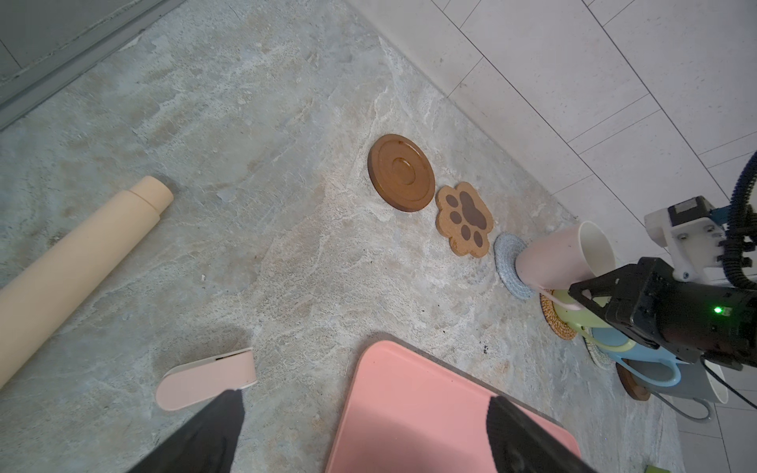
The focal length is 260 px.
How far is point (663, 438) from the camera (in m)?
0.530
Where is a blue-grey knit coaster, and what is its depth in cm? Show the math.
Pixel: (506, 261)
Edge pixels: (508, 233), (517, 298)
Apparent span = √((517 − 508)² + (298 − 233)²) = 66 px
Real span ≈ 10.6 cm
Depth = focal length × real span ÷ apparent span = 260 × 10.6 ÷ 66 = 41.8 cm
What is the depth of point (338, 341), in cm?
27.1
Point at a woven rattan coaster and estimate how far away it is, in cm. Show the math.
Pixel: (554, 319)
Edge pixels: (539, 299), (570, 339)
Apparent span = √((570 − 539)² + (339 − 299)²) = 51 px
Real span ≈ 9.0 cm
Depth = focal length × real span ÷ apparent span = 260 × 9.0 ÷ 51 = 45.9 cm
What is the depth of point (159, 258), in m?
0.220
